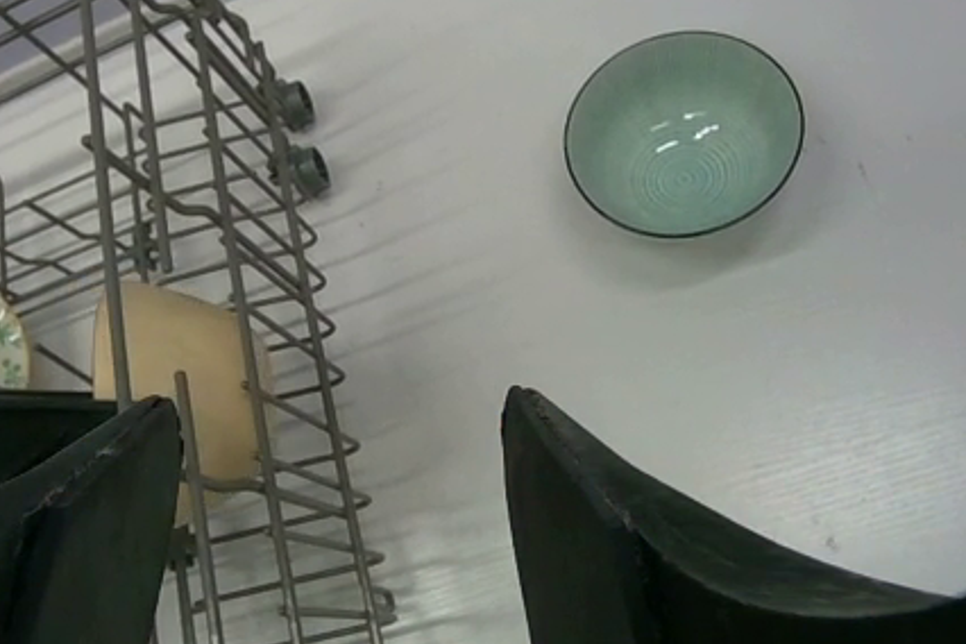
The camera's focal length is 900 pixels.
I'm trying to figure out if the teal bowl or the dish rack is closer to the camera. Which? The teal bowl
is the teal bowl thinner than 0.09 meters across No
